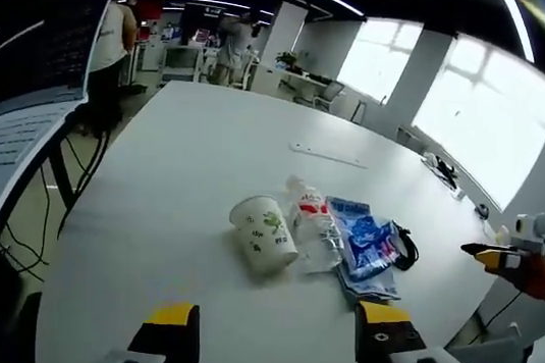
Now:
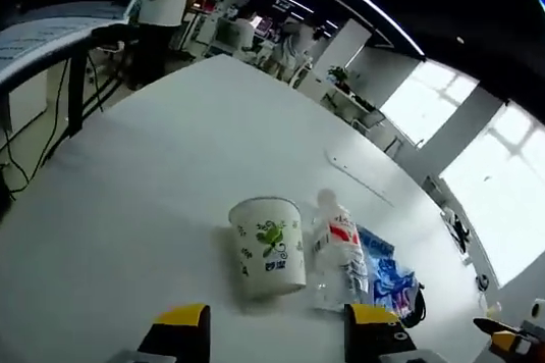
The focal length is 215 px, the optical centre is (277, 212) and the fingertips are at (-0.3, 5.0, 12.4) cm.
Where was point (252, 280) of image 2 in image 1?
[258, 263]
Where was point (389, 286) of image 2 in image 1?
[368, 238]
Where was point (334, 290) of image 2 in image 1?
[318, 254]
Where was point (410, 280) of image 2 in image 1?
[388, 229]
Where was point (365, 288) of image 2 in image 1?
[343, 245]
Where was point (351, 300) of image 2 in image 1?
[335, 259]
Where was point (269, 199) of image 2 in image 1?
[252, 199]
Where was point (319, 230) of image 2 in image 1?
[293, 211]
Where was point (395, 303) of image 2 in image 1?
[381, 252]
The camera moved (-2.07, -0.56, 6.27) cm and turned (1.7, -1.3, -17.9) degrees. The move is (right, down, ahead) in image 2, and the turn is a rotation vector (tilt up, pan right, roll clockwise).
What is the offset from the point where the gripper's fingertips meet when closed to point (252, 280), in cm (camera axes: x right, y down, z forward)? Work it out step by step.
Same point in image 1: (258, 263)
Lens distortion: too large to triangulate
Estimated depth: about 18.0 cm
Right of the camera: about -2.2 cm
Down from the camera: about 6.0 cm
Offset = (right, down, depth) - fingertips = (-2.2, 6.0, 18.0) - (-0.3, 5.0, 12.4) = (-1.9, 1.0, 5.6) cm
If I closed now, would that point be between the fingertips? no
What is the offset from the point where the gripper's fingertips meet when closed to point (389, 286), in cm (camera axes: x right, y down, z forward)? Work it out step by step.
Same point in image 1: (368, 238)
Lens distortion: too large to triangulate
Estimated depth: about 26.4 cm
Right of the camera: about 15.9 cm
Down from the camera: about 10.5 cm
Offset = (right, down, depth) - fingertips = (15.9, 10.5, 26.4) - (-0.3, 5.0, 12.4) = (16.2, 5.5, 14.0) cm
If I closed now, would that point be between the fingertips? no
